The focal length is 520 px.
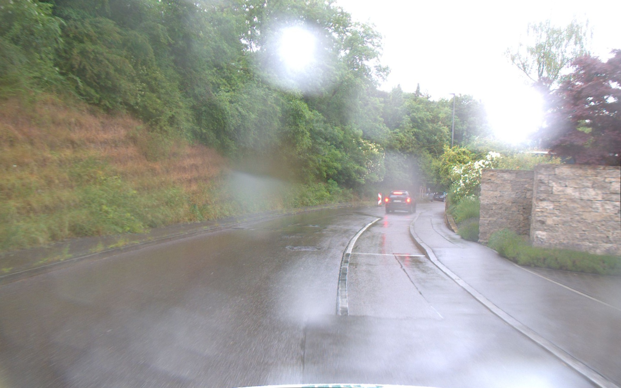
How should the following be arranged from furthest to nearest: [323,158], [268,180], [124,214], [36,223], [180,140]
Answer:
[323,158]
[268,180]
[180,140]
[124,214]
[36,223]

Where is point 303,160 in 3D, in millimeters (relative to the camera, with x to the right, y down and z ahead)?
(-936, -2327, 41628)

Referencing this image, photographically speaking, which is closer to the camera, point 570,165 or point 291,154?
point 570,165

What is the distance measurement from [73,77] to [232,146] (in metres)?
11.1

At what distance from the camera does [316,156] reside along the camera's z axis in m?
46.5

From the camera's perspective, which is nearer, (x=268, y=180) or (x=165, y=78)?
(x=165, y=78)

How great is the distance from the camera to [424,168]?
66591 millimetres

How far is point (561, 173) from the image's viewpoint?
10.9m

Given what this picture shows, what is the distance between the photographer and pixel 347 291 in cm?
797

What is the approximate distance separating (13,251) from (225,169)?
1614cm

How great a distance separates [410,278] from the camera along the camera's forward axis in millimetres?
9517

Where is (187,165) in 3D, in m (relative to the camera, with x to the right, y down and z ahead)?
(-5.53, -1.06, 22.56)

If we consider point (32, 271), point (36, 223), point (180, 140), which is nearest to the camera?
point (32, 271)

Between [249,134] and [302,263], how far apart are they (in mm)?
20088

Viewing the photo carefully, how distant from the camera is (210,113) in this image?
24.8 m

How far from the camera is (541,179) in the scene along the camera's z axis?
432 inches

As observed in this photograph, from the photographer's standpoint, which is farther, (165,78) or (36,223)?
(165,78)

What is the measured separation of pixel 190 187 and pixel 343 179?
1053 inches

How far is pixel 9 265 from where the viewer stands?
803 centimetres

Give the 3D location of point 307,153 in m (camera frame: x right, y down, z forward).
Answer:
(-0.67, -2.84, 41.51)

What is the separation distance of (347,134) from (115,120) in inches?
1400

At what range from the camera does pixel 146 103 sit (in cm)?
2016

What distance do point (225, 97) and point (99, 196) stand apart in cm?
1120
